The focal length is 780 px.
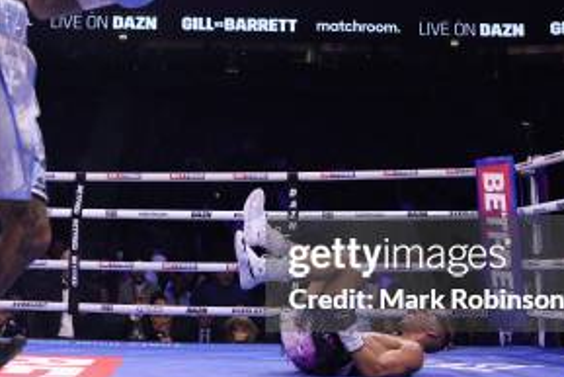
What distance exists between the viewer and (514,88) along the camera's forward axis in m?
12.2

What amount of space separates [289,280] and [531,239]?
1.93m

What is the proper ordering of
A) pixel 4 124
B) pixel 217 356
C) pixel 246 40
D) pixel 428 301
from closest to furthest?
pixel 4 124, pixel 217 356, pixel 428 301, pixel 246 40

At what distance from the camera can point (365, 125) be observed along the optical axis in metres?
12.4

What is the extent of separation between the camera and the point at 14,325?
19.7 ft

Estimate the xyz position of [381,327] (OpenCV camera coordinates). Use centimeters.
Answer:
(70, 100, 594)

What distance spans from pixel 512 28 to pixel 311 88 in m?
3.00

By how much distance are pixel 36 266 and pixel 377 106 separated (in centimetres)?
791

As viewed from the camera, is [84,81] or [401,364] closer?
[401,364]

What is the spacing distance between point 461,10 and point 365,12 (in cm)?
142

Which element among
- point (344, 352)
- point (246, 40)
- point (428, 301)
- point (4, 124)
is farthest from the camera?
point (246, 40)

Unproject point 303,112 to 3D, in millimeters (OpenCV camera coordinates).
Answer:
(318, -1191, 12319)

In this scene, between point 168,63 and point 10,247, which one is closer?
point 10,247

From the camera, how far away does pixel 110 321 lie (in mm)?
6767

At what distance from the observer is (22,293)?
6.42 m

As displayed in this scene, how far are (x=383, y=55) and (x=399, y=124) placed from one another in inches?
44.9

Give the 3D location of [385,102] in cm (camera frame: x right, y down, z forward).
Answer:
(157, -134, 1246)

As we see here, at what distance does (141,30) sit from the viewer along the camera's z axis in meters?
10.9

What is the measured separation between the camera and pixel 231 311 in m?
4.98

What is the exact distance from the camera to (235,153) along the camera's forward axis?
11.8 m

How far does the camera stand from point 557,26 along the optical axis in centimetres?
1198

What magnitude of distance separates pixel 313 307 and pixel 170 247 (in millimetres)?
6799

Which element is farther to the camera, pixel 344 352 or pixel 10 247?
pixel 344 352
